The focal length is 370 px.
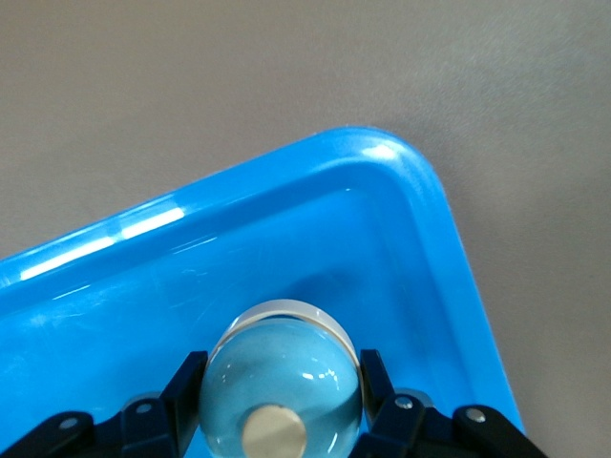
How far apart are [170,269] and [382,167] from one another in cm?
11.1

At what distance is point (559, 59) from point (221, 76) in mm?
152

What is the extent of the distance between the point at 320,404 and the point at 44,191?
17.1 cm

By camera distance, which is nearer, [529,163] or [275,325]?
[275,325]

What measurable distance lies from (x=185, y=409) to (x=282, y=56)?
5.96 inches

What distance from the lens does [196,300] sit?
0.18 metres

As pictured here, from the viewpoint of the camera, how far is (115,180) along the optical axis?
0.597 ft

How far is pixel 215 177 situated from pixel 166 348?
96 millimetres

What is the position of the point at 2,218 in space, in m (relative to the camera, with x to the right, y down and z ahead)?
(-0.157, -0.006, 0.188)

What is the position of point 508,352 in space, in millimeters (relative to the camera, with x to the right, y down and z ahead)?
(98, 59, 178)

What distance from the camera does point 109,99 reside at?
6.99 inches

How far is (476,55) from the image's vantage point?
0.537 feet

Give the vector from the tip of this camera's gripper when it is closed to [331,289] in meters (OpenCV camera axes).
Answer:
(0.022, -0.032, 0.012)

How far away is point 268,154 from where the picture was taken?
14.1 cm

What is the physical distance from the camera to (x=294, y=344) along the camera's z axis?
0.12 meters

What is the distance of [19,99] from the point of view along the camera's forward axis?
0.592 feet

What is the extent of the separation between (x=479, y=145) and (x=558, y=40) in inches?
2.17

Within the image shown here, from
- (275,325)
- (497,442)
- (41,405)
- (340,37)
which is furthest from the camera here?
(41,405)

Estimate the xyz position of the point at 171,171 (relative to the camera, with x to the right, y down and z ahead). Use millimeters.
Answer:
(-66, -29, 180)

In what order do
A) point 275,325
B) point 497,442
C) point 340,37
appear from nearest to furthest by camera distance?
point 497,442
point 275,325
point 340,37

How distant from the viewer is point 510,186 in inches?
6.66

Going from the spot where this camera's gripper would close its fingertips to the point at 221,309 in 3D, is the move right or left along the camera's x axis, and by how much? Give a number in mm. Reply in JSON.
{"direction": "left", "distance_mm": 31}

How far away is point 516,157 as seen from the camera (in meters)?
0.17

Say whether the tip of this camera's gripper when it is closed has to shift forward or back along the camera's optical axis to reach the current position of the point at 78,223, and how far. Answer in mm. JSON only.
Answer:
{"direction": "forward", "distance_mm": 22}

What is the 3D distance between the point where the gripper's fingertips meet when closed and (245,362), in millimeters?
50

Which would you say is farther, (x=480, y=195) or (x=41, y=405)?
(x=41, y=405)

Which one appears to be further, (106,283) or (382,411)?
(106,283)
